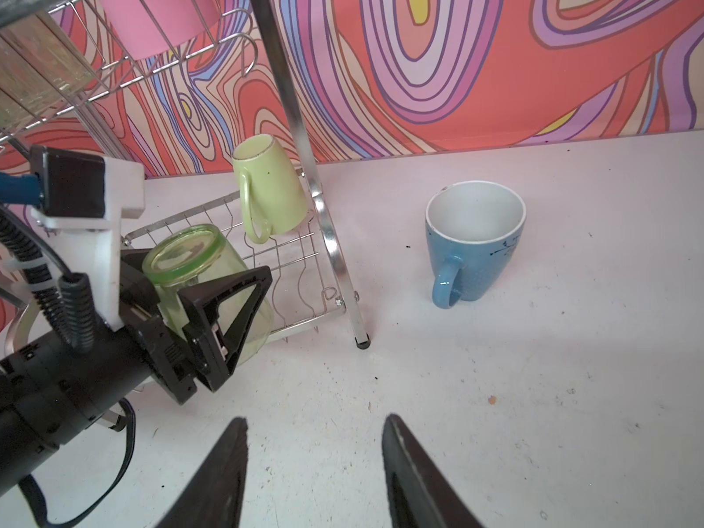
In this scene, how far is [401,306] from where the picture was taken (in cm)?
36.2

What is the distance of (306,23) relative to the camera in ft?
1.525

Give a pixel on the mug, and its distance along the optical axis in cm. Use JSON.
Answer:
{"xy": [274, 192], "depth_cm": 35.6}

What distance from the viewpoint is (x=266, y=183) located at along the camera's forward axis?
346 mm

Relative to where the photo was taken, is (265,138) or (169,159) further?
(169,159)

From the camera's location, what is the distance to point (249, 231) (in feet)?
1.148

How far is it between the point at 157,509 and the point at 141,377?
0.192 metres

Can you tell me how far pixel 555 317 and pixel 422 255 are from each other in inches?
5.83

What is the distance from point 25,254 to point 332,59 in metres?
0.506

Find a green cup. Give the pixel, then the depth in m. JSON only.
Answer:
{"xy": [178, 255], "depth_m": 0.194}

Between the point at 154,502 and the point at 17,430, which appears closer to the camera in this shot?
the point at 17,430

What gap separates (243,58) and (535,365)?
0.610m

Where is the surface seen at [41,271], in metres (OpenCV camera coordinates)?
(-0.157, 0.003, 0.128)

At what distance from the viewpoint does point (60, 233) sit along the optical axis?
0.133 m

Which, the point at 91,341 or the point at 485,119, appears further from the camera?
the point at 485,119

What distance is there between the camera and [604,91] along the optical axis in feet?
1.552

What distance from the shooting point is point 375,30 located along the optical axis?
46.0 cm

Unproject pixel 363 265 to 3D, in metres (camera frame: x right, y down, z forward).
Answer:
(0.012, 0.002, 0.411)

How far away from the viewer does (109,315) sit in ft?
0.492
